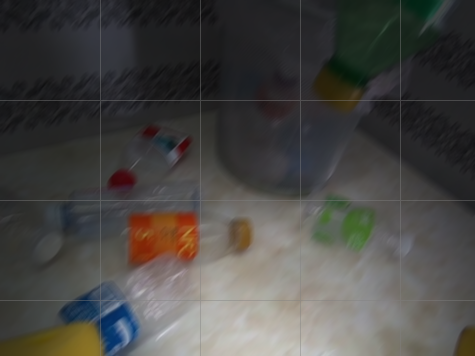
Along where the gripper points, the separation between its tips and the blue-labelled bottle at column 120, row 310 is 181 millimetres.
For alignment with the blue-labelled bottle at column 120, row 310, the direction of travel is left.
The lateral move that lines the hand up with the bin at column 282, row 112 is 4 millimetres right.
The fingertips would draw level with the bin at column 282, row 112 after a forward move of 406 millimetres.
